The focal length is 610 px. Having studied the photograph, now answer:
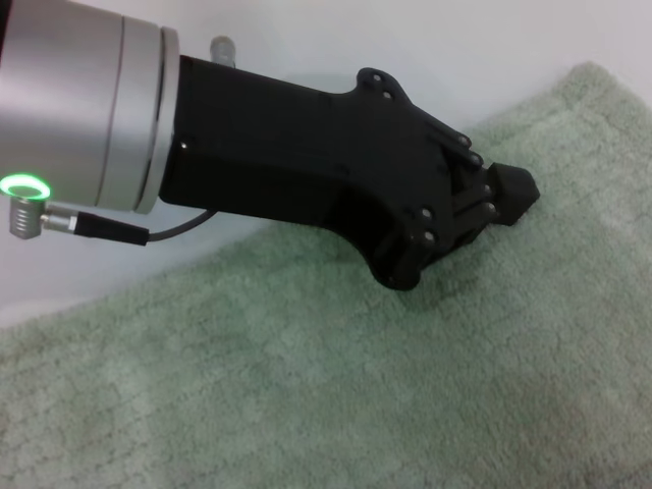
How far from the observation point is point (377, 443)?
0.660 ft

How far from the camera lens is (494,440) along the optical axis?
0.200m

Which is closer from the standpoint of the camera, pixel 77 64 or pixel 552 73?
pixel 77 64

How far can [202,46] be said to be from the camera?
1.001ft

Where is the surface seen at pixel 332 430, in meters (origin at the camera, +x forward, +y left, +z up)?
(0.204, 0.000, -0.061)

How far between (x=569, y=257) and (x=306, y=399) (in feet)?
0.366

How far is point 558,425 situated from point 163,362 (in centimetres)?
13.4

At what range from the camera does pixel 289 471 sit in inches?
7.79

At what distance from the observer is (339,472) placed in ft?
0.647

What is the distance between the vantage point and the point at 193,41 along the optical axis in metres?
0.308

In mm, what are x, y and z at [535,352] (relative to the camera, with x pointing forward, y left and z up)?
(214, -70, -37)

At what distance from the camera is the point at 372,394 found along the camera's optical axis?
8.22 inches

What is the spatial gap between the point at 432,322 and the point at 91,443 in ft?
0.401

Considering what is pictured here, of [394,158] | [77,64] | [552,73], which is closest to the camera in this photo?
[77,64]

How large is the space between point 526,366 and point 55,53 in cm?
17.2

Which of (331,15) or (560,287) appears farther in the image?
(331,15)

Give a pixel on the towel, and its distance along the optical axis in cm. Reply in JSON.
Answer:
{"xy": [336, 396], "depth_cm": 20.9}

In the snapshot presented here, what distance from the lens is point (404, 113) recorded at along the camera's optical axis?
21.5 centimetres
